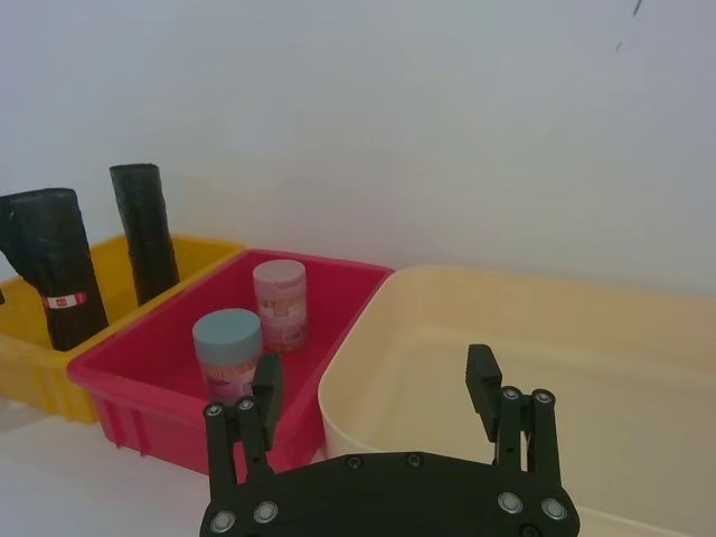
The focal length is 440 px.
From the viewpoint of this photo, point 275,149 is 19.9 inches away.
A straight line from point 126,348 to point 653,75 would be 19.0 inches long.
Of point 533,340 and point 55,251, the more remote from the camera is point 533,340.
